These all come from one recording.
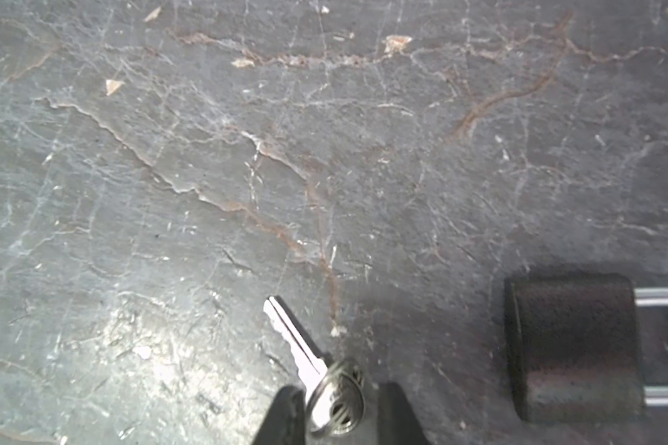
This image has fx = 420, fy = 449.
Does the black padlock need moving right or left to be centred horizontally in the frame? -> Left
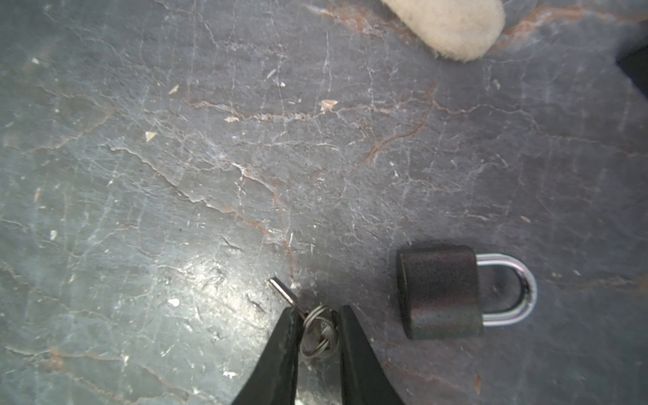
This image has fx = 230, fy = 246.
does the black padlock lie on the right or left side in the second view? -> Right
